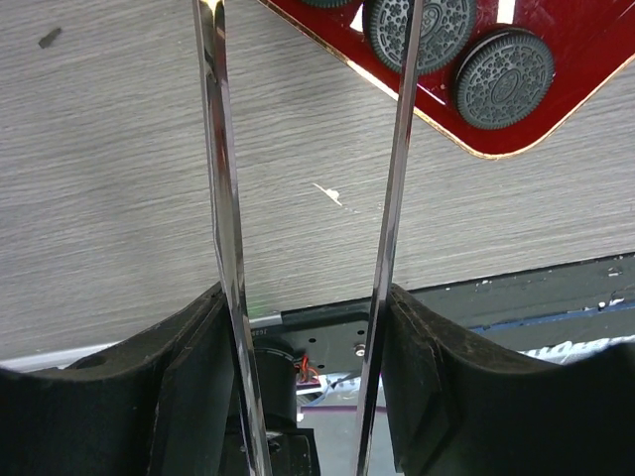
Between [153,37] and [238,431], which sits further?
[238,431]

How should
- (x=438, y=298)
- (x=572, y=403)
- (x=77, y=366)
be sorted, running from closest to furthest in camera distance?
(x=572, y=403), (x=77, y=366), (x=438, y=298)

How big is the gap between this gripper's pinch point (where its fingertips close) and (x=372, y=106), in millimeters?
109

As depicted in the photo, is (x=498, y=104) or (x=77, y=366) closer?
(x=77, y=366)

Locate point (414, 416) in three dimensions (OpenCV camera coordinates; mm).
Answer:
(23, 43, 94)

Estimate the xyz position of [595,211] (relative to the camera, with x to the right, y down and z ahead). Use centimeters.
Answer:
(18.7, -1.9, 26.0)

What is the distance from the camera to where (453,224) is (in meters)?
0.260

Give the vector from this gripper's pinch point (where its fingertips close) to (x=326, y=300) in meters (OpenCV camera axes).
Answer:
(0.010, 0.029, 0.154)

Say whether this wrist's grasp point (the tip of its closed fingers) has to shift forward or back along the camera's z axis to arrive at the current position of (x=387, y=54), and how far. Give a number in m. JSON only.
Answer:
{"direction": "forward", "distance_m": 0.023}

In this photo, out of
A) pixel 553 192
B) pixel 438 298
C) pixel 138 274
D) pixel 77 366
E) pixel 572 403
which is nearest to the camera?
pixel 572 403

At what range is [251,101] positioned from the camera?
0.652 ft

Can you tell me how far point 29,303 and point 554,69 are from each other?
1.200 feet

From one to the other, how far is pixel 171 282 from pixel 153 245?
0.036 metres

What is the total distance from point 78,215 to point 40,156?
41 mm

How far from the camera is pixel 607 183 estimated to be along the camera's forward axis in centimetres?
24.5

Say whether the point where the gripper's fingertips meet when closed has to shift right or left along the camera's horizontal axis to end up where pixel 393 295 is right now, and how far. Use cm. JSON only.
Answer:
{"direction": "right", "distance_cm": 2.6}

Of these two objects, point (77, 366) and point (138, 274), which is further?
point (138, 274)

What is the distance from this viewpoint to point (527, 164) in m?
0.233

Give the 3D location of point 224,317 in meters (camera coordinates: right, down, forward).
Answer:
(-0.028, 0.023, 0.118)

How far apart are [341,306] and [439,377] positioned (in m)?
0.235

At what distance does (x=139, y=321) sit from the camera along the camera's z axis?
0.307 metres

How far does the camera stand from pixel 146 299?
11.47 inches

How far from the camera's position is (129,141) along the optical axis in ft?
0.686

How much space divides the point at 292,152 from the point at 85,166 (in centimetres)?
11.6

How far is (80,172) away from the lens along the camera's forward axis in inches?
8.63

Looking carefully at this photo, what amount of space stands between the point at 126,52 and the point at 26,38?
0.043 m

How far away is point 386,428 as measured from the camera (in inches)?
17.22
